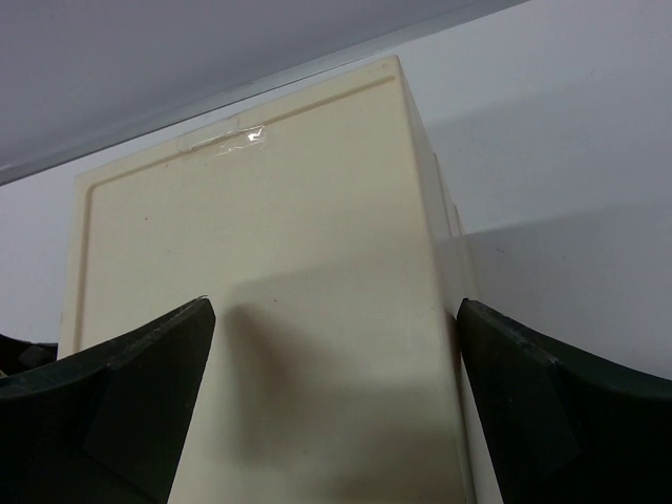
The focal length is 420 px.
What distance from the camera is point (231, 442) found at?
138 millimetres

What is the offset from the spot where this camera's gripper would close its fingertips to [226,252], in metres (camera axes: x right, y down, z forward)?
(-0.040, -0.020, 0.007)

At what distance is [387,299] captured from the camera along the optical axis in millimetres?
130

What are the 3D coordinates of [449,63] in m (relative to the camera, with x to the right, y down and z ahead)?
(0.118, -0.188, 0.413)

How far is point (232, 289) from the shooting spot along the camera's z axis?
0.151 m

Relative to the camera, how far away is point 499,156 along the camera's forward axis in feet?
1.214

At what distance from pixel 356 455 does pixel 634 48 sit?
41.0cm

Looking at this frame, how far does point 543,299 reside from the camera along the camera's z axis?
0.327m

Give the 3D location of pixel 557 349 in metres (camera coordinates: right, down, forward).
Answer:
(0.052, 0.023, 0.094)

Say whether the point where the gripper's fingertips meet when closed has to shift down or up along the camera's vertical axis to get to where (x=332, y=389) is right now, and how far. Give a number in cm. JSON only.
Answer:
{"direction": "down", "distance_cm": 2.2}

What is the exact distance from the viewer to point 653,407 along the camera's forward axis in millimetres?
56

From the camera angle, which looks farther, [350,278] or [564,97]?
[564,97]

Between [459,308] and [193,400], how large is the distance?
95 mm

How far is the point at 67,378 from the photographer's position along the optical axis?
0.077 meters

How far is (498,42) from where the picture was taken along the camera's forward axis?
398 mm

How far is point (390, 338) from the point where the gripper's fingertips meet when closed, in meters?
0.030

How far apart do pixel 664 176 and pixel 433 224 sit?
0.288 metres

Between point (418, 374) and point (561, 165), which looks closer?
point (418, 374)

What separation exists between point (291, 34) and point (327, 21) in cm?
4.2

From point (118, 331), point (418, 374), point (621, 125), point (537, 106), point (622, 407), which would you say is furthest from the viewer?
point (537, 106)

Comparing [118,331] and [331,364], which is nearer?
[331,364]

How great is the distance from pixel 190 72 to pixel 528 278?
0.440 metres

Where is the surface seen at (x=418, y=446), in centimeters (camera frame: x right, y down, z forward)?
(2.4, 5.5, 11.5)

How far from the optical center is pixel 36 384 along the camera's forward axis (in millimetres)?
73

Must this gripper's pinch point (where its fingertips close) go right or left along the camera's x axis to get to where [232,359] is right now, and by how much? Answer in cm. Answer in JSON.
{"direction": "left", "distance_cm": 3.5}

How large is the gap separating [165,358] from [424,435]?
0.074m

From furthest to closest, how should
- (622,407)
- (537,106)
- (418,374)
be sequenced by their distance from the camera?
(537,106) → (418,374) → (622,407)
